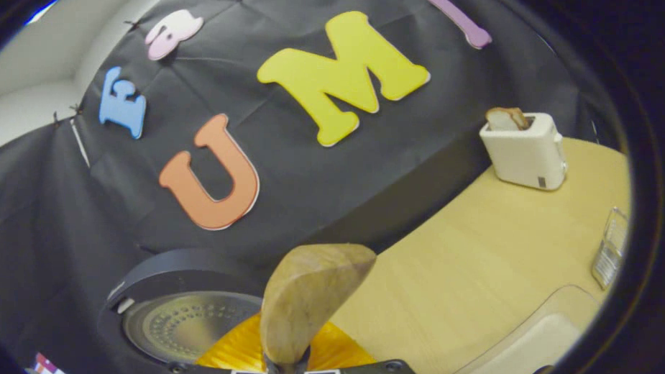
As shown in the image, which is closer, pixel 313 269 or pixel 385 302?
pixel 313 269

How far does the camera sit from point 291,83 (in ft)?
1.82

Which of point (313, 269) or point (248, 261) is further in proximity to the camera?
point (248, 261)

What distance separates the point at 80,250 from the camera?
39.0cm

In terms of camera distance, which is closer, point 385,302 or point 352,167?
point 385,302

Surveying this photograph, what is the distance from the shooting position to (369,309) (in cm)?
45.6

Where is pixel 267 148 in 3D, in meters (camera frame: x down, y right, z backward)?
(-0.119, -0.165, -0.604)

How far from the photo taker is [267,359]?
0.07 meters

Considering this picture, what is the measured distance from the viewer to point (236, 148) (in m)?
0.61

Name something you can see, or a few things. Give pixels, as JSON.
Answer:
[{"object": "holder", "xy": [610, 248]}]

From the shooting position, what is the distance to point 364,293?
1.693 feet

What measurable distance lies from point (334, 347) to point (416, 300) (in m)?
0.40

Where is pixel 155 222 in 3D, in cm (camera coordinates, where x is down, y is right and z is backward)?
(11.6, -58.5, -62.3)

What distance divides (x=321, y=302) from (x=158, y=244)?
807 millimetres

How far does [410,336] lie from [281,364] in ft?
1.21

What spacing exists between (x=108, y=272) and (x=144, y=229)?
0.23 meters

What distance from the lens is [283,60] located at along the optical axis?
0.54m

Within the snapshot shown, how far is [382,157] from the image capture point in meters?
0.59
